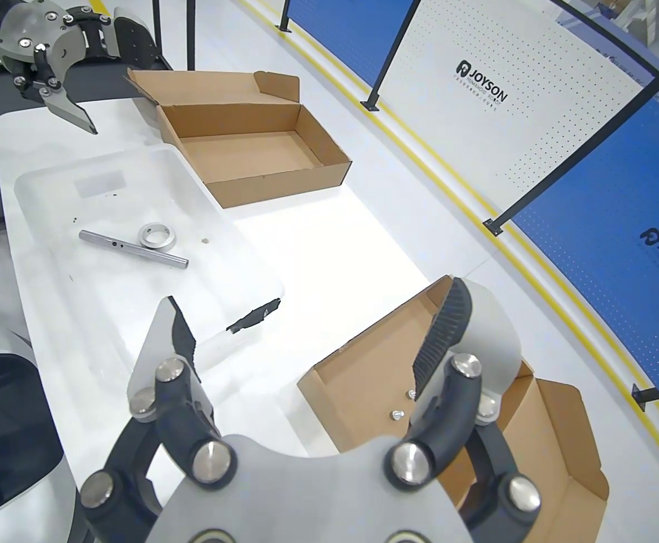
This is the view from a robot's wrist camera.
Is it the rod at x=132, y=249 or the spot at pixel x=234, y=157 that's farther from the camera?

spot at pixel x=234, y=157

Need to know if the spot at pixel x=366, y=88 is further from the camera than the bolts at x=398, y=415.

Yes.

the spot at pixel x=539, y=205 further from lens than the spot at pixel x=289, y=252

Yes.

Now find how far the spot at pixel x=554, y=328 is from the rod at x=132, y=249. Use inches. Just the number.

82.0

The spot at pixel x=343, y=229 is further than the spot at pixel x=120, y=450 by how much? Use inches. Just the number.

18.8

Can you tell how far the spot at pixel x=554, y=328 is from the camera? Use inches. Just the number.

62.8

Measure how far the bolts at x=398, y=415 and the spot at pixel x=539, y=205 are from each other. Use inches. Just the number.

72.5

